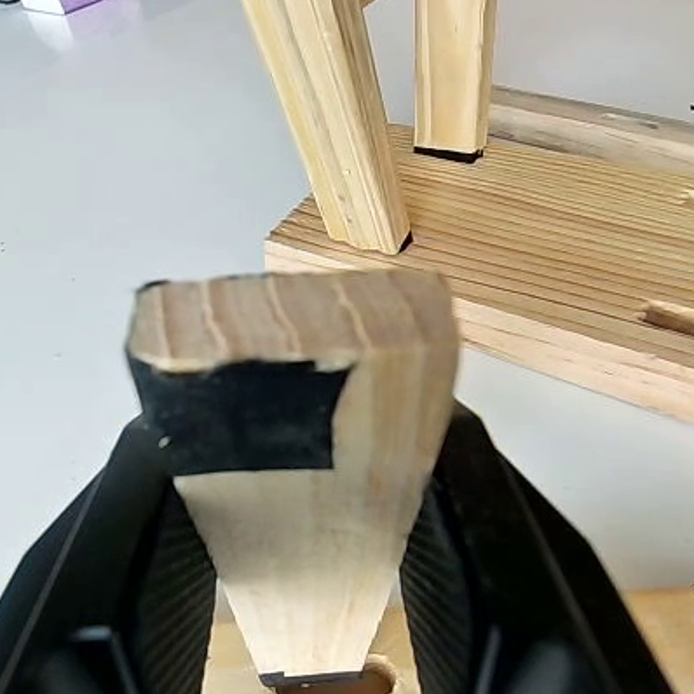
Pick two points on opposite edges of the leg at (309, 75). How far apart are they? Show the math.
True size ~ 3.3 cm
Opposite edges: (277, 88), (370, 53)
Size in pixels = sqrt((370 - 277)**2 + (88 - 53)**2) = 99 px
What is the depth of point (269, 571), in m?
0.076
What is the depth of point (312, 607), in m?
0.086
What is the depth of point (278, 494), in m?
0.063
